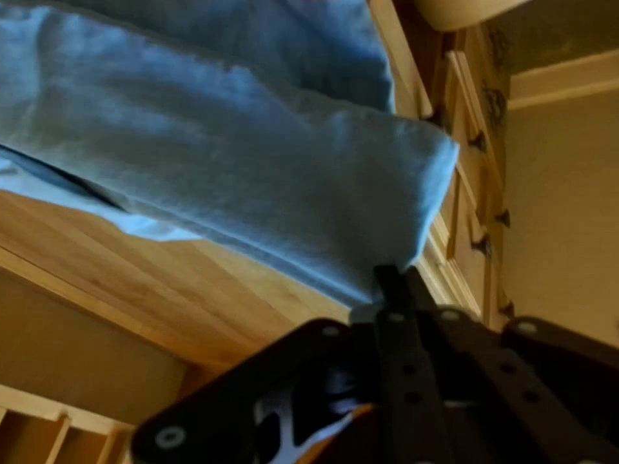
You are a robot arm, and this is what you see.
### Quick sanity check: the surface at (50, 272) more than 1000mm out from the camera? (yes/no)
No.

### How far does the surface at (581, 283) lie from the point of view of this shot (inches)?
31.1

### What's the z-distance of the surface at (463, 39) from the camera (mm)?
623

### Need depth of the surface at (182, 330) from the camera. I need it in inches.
27.2

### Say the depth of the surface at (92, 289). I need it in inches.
24.0

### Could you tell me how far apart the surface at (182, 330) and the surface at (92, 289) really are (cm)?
14.4

